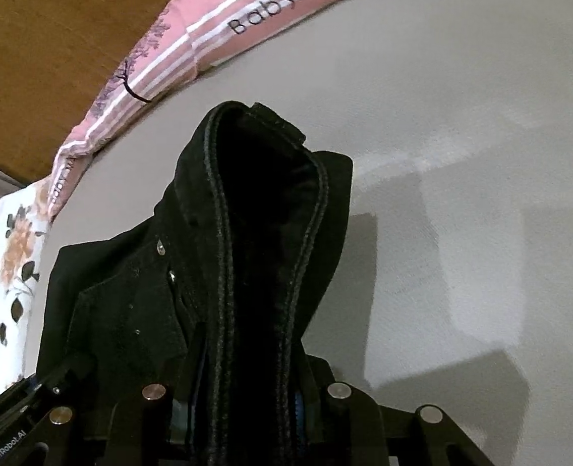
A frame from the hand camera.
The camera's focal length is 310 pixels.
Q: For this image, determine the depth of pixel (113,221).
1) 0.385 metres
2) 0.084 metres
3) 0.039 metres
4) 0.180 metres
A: 1)
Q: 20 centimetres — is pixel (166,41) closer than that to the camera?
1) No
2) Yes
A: 1)
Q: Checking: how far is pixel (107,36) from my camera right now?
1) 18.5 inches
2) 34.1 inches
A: 1)
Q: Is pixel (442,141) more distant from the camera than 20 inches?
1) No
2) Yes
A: 1)
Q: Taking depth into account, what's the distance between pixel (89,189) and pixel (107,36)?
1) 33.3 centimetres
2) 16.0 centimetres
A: 1)
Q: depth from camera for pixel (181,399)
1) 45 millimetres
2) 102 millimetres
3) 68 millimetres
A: 3)
